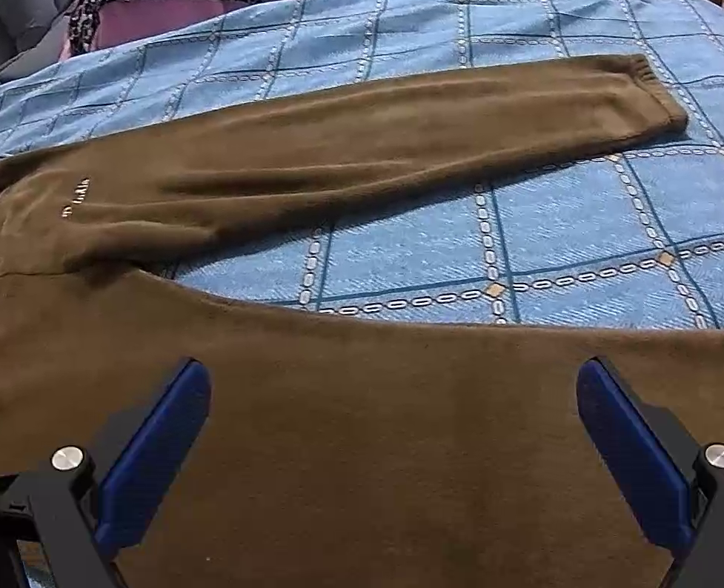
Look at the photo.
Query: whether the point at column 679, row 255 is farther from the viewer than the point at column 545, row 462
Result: yes
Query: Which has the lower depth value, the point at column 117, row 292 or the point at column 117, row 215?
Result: The point at column 117, row 292 is nearer.
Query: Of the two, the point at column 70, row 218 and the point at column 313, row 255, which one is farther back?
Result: The point at column 70, row 218, by depth.
